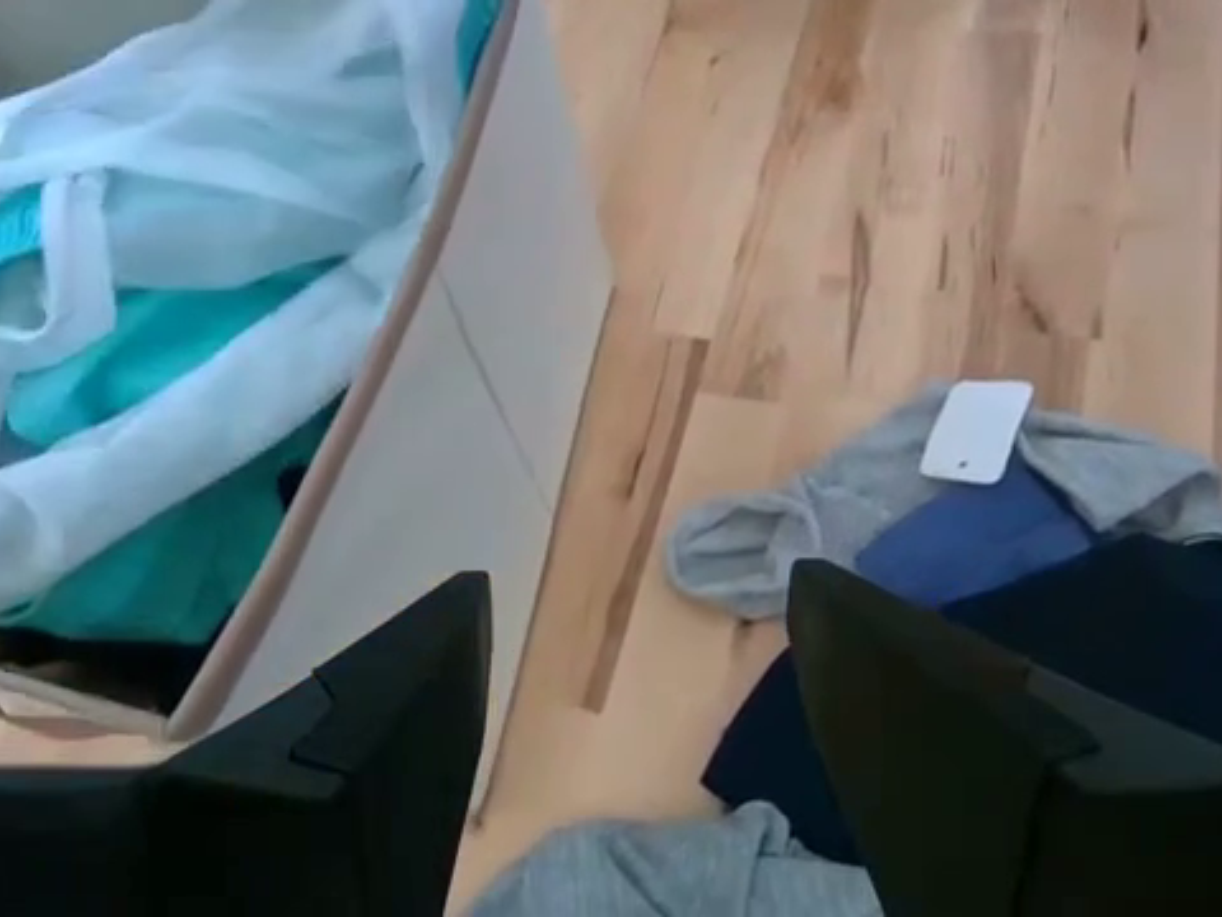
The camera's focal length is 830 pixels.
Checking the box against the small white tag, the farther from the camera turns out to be the small white tag.
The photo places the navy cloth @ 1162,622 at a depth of 27.9 centimetres.
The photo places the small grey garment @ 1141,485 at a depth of 31.1 centimetres.
